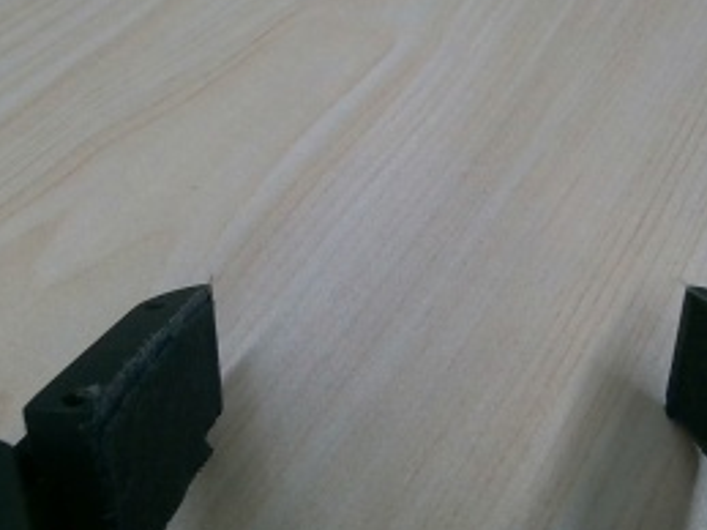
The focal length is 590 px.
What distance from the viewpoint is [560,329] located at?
0.11m

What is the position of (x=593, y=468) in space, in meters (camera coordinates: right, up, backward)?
(0.041, -0.034, -0.096)

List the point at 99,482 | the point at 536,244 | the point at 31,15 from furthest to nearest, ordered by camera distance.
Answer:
the point at 31,15, the point at 536,244, the point at 99,482

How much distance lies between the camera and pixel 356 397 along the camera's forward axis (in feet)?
0.34

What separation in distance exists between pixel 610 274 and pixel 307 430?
65 millimetres

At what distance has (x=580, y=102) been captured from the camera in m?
0.14

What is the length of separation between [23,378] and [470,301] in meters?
0.08

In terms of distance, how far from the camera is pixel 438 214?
0.403ft

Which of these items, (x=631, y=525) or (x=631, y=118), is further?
(x=631, y=118)

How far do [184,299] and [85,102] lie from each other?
0.08 meters

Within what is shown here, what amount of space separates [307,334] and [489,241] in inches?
1.62

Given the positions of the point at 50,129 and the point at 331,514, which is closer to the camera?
the point at 331,514

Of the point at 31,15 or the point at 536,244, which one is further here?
the point at 31,15

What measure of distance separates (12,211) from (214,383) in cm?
7.1

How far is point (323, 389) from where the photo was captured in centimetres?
10.6

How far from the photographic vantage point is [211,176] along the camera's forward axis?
0.13m

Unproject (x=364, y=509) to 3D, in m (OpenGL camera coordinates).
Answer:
(0.002, -0.040, -0.096)

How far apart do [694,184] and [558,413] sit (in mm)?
61

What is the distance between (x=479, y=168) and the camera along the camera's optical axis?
0.13 metres

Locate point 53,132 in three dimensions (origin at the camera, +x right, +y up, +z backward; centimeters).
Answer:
(-6.8, 3.0, -14.0)

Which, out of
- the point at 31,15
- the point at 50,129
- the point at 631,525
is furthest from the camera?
the point at 31,15

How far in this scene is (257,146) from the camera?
134 millimetres

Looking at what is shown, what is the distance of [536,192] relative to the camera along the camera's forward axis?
12.4cm
